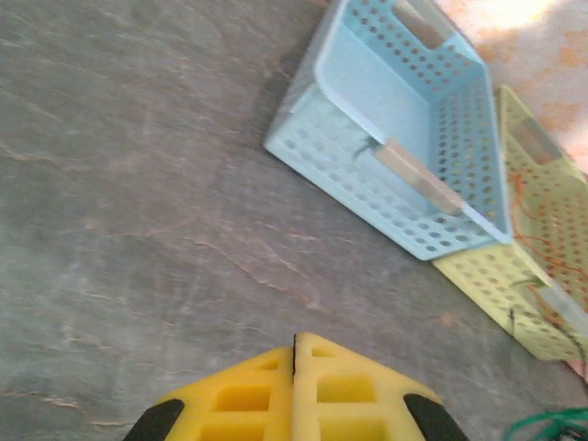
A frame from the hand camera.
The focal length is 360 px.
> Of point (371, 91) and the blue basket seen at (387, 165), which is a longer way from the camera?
Point (371, 91)
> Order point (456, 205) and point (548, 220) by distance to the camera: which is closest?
Point (456, 205)
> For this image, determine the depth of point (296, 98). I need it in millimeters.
249 millimetres
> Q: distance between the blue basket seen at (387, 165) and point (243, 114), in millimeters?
124 millimetres
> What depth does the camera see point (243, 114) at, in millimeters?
293 millimetres
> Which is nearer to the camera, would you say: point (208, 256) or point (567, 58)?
Point (208, 256)
